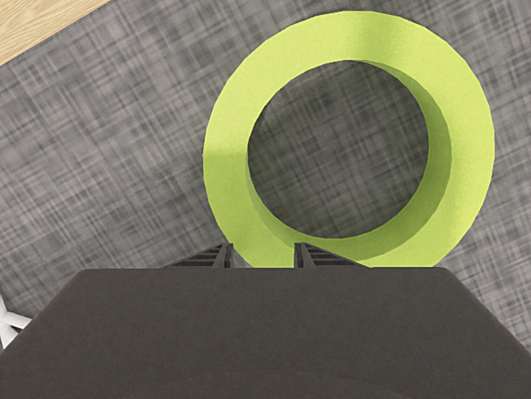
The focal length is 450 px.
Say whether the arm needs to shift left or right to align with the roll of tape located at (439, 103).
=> right
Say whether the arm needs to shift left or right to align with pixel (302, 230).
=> right
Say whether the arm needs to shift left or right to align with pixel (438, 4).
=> right
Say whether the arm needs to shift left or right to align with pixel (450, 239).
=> right
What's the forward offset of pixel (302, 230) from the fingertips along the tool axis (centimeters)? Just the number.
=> 3.0
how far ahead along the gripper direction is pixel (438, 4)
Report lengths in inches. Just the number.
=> 1.0
